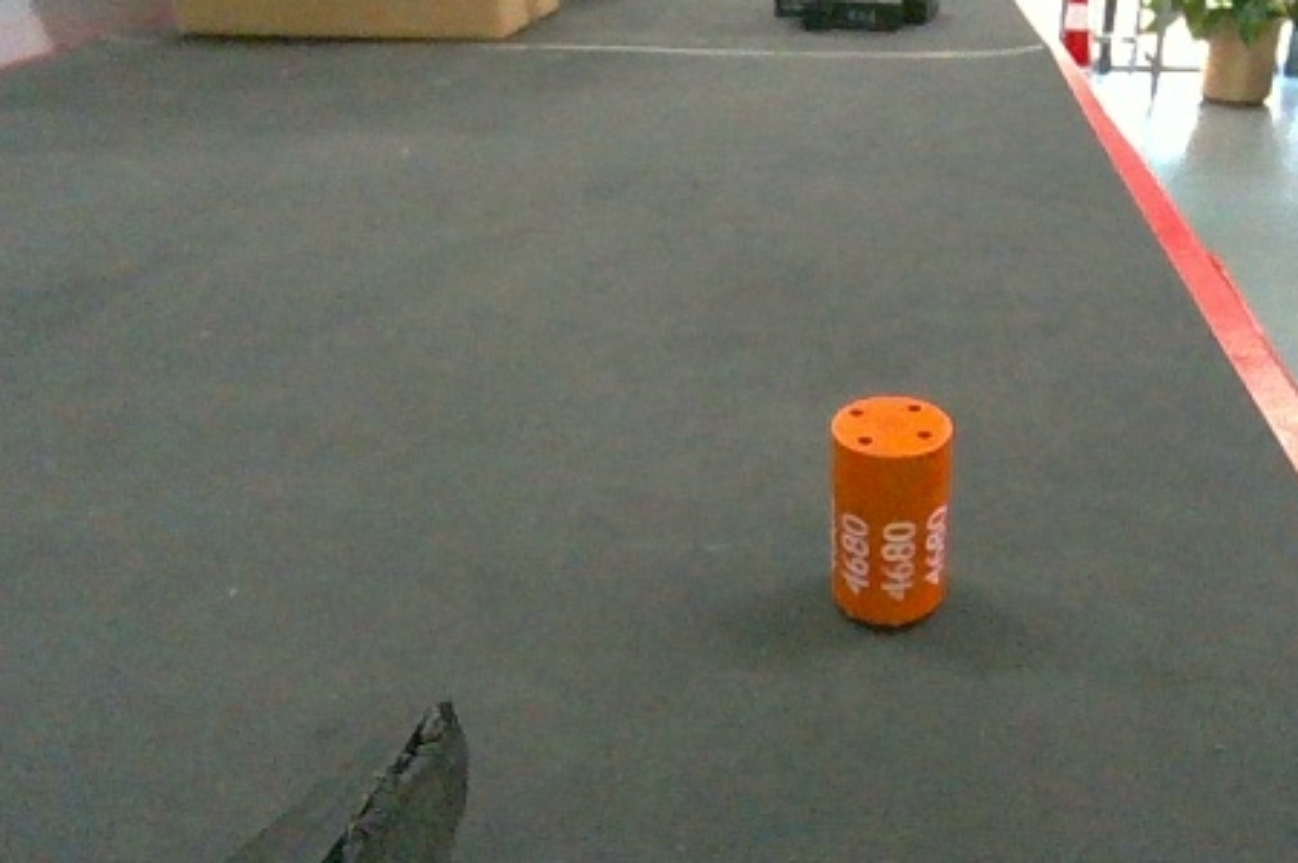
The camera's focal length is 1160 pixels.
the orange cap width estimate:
4.2 cm.
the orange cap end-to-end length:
8.8 cm.
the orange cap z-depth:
41.5 cm.
